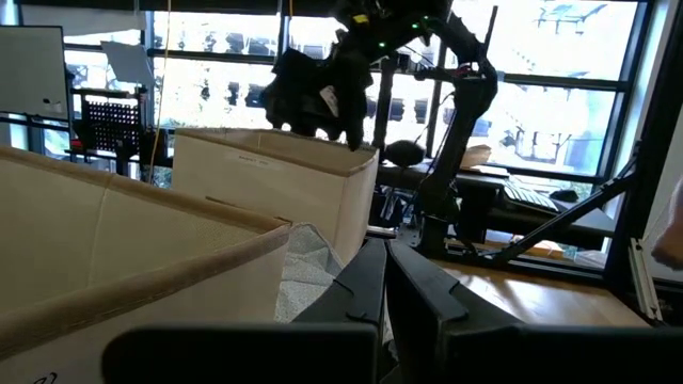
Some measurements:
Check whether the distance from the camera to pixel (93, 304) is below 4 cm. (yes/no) no
